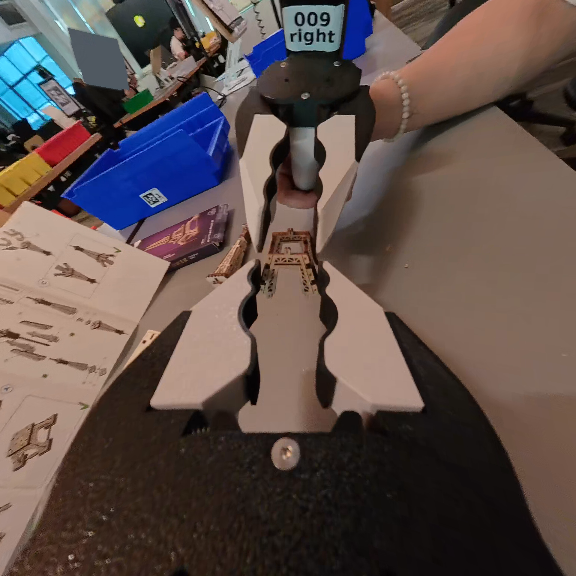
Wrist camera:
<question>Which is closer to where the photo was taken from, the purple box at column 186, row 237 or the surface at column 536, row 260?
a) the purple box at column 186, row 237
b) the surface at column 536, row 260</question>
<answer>b) the surface at column 536, row 260</answer>
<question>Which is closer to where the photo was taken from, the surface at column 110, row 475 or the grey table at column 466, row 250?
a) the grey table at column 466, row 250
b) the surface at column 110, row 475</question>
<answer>b) the surface at column 110, row 475</answer>
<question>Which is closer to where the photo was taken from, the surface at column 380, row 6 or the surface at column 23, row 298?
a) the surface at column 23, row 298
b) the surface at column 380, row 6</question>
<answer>a) the surface at column 23, row 298</answer>
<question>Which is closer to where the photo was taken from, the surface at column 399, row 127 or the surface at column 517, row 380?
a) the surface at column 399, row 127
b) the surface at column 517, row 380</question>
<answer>b) the surface at column 517, row 380</answer>
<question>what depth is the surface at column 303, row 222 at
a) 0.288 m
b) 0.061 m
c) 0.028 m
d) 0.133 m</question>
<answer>a) 0.288 m</answer>
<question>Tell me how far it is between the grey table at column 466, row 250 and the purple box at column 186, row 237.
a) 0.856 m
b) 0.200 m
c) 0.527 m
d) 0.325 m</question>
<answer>d) 0.325 m</answer>
